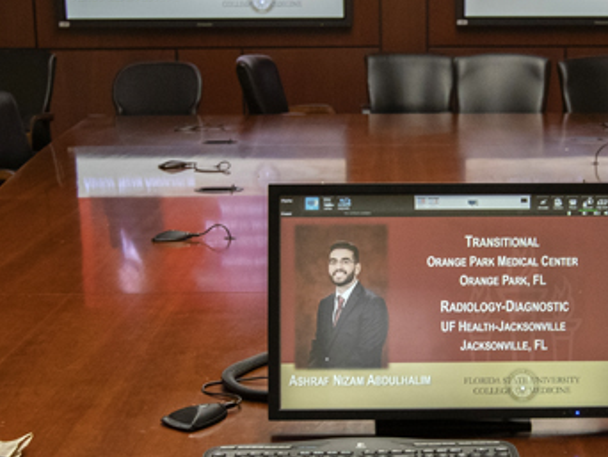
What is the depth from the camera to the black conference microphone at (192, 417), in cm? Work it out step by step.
Opposite edges: (160, 421), (232, 405)
Physical size parallel to the image plane ≈ 11.1 cm
Size in pixels = √((232 - 160)² + (421 - 405)²) = 74 px
Focal length ≈ 1160 px
Depth = focal length · physical size / size in pixels = 1160 · 11.1 / 74 = 174.0 cm
